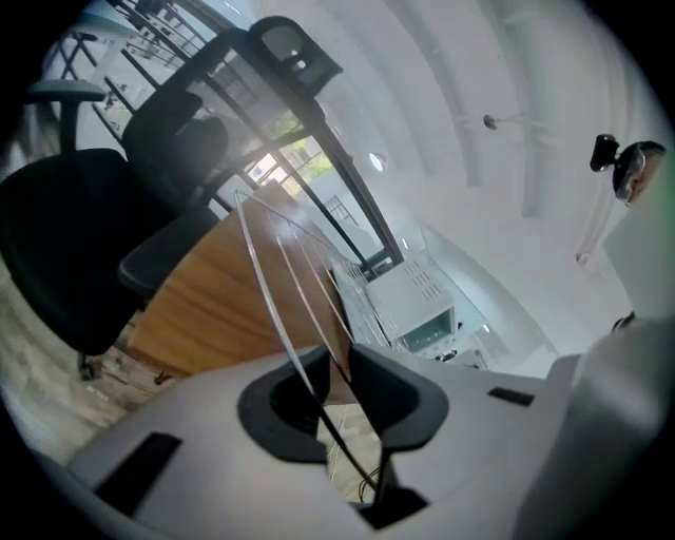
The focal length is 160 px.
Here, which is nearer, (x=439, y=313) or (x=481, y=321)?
(x=439, y=313)

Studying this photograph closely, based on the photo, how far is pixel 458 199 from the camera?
2789 millimetres

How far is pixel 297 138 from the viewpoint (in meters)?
0.386

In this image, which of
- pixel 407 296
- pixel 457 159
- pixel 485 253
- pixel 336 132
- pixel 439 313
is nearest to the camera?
pixel 439 313

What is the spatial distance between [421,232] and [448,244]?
1.524 metres

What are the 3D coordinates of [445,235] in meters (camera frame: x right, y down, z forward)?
(1.974, -0.574, 2.552)

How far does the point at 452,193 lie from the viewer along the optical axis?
297.6 centimetres

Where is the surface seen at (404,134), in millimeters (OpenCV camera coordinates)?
(1711, -3405, 3187)

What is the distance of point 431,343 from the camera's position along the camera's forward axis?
636 mm

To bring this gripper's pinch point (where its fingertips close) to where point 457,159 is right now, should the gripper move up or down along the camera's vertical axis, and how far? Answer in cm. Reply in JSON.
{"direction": "up", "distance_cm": 236.3}

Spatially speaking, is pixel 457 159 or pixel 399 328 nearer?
pixel 399 328

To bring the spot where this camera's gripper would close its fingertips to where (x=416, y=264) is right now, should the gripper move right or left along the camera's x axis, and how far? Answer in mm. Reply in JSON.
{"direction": "right", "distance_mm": 287}

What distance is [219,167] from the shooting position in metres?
0.340

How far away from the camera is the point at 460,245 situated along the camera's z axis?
7.445 ft

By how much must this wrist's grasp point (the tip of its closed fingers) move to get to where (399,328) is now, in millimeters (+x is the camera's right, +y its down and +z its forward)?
(185, 140, 352)

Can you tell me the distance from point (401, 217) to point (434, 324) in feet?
11.974

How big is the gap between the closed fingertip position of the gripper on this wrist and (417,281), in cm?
48.9

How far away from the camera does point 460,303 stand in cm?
333.7

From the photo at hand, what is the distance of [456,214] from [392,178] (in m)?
3.063

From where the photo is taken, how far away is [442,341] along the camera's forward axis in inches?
24.55

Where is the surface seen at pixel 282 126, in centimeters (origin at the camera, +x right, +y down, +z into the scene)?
(-16.0, -40.6, 35.3)

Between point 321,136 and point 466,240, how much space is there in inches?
110.21

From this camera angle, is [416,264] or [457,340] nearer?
[416,264]

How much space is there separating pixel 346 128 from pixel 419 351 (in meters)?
6.377

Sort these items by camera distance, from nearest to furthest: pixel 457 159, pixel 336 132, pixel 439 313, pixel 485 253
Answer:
1. pixel 439 313
2. pixel 485 253
3. pixel 457 159
4. pixel 336 132

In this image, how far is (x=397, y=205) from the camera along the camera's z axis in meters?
4.041

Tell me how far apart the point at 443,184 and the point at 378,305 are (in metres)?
4.415
